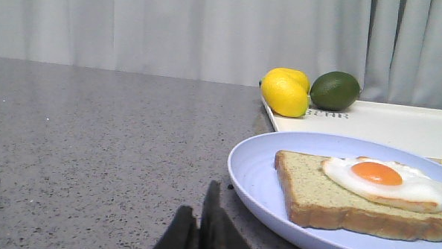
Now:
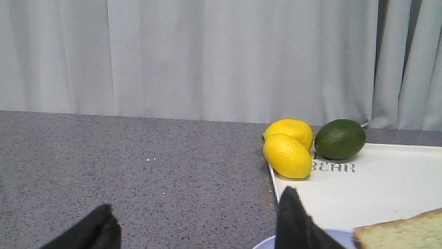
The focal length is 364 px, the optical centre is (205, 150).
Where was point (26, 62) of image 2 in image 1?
[29, 8]
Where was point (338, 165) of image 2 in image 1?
[332, 114]
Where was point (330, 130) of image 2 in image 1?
[325, 79]
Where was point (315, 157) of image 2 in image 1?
[310, 106]
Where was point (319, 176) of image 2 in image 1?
[313, 118]
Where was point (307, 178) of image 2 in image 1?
[302, 117]
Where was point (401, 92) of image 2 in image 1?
[392, 61]
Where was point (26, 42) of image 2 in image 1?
out of view
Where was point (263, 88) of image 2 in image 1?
[261, 49]
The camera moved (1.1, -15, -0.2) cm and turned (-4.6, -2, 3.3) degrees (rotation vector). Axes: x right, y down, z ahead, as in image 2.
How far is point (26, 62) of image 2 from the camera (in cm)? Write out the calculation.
Match in image 1: (29, 8)
Lens distortion: small
With the camera's turn undone = (29, 8) rotated by (4.6, 2, -3.3) degrees = (30, -14)
Shift in y = -14 - 62 = -76 px
Pixels from centre = -14 - 150 = -164 px
Depth = (focal length * move down - pixels from centre * move ahead) / shift = (364 * (-15) - (-164) * (-0.2)) / (-76) = (-5460 - 32.8) / (-76) = -5492.8 / (-76) = 72.3 cm
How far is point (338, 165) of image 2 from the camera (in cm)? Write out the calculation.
Match in image 1: (332, 114)
Lens distortion: small
With the camera's turn undone = (332, 114) rotated by (4.6, 2, -3.3) degrees = (345, 76)
Shift in y = 76 - 165 = -89 px
Pixels from centre = 76 - 150 = -74 px
Depth = (focal length * move down - pixels from centre * move ahead) / shift = (364 * (-15) - (-74) * (-0.2)) / (-89) = (-5460 - 14.8) / (-89) = -5474.8 / (-89) = 61.5 cm
